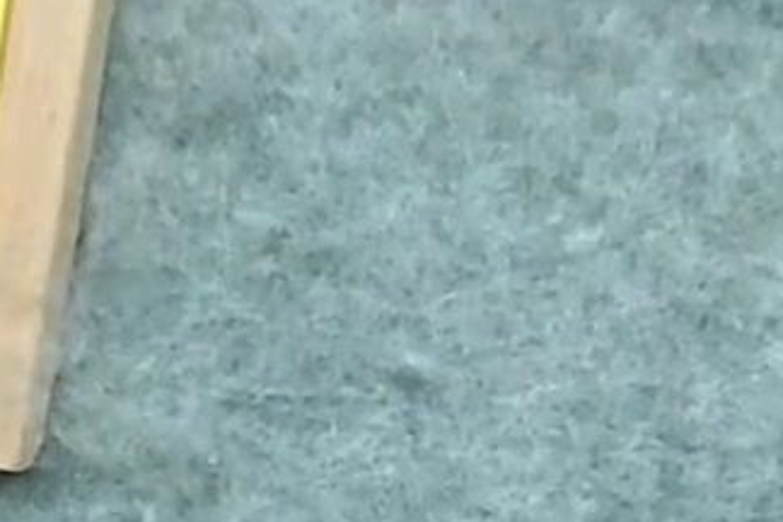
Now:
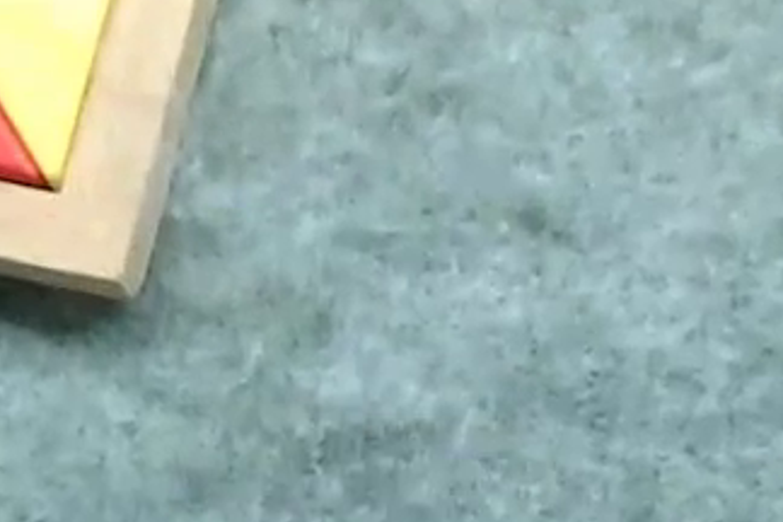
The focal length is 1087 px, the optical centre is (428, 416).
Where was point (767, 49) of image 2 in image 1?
[645, 206]
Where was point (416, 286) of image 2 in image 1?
[298, 446]
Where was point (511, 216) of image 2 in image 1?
[387, 378]
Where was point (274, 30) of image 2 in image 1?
[152, 187]
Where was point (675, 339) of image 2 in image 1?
[537, 497]
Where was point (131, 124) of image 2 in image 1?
[14, 315]
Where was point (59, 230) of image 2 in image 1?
out of view
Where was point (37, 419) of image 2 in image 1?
out of view
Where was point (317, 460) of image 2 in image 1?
out of view
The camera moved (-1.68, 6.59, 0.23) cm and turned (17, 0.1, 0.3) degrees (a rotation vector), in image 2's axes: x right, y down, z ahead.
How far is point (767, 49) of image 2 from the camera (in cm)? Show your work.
Match in image 1: (645, 206)
Lens distortion: small
Without the rotation = (645, 206) rotated by (-17, -0.1, -0.3) degrees = (640, 530)
Shift in y = 530 - 49 = 481 px
Pixels from centre = 530 - 416 = 114 px
Depth = (focal length * move down - pixels from centre * move ahead) / shift = (1087 * 6.59 - 114 * 0.23) / 481 = (7163.33 - 26.22) / 481 = 7137.11 / 481 = 14.8 cm
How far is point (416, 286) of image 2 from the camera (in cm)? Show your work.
Match in image 1: (298, 446)
Lens distortion: small
Without the rotation = (298, 446) rotated by (-17, -0.1, -0.3) degrees = (290, 782)
Shift in y = 782 - 286 = 496 px
Pixels from centre = 782 - 416 = 366 px
Depth = (focal length * move down - pixels from centre * move ahead) / shift = (1087 * 6.59 - 366 * 0.23) / 496 = (7163.33 - 84.18) / 496 = 7079.15 / 496 = 14.3 cm
